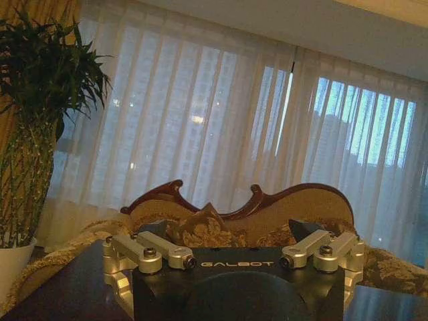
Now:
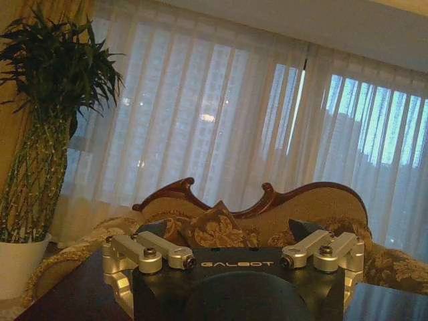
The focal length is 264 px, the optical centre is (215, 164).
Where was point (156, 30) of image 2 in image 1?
[144, 32]
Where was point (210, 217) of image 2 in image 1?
[199, 219]
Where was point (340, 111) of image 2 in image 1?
[327, 112]
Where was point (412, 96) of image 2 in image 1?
[396, 99]
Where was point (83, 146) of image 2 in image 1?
[70, 148]
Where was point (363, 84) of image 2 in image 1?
[349, 87]
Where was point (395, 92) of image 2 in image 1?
[380, 95]
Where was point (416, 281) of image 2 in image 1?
[399, 279]
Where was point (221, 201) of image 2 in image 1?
[209, 203]
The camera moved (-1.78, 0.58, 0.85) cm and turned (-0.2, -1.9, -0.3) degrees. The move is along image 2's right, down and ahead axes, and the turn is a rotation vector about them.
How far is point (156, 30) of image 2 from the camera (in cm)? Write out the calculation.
In image 1: (144, 32)
Lens distortion: small
Corrected for the turn = (144, 32) rotated by (0.2, 1.9, 0.3) degrees = (154, 32)
Parallax in x = 154 - 156 = -2 px, too small to triangulate
Depth ~ 243.3 cm
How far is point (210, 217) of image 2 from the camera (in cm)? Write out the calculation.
In image 1: (199, 219)
Lens distortion: small
Corrected for the turn = (199, 219) rotated by (0.2, 1.9, 0.3) degrees = (207, 218)
Parallax in x = 207 - 210 = -3 px, too small to triangulate
Depth ~ 155.9 cm
